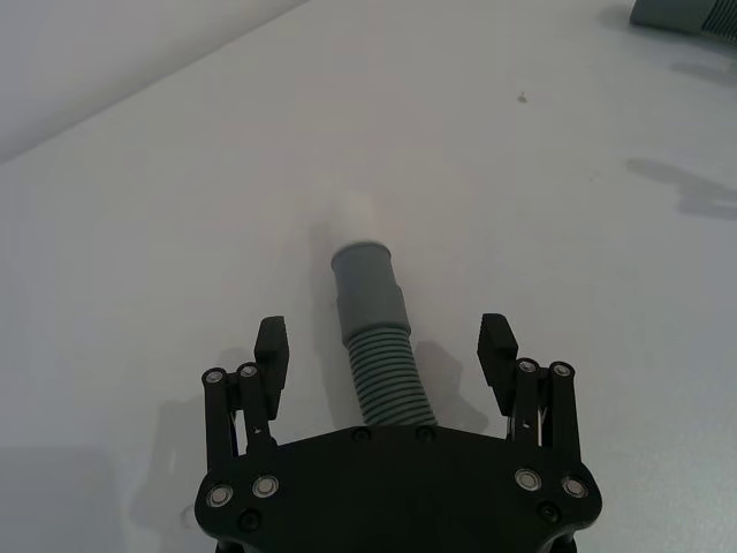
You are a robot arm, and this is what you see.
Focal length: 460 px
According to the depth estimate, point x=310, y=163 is 9.7 inches from the camera.
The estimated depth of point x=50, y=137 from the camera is 10.6 inches.
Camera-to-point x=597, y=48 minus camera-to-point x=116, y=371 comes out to 3.4 inches.
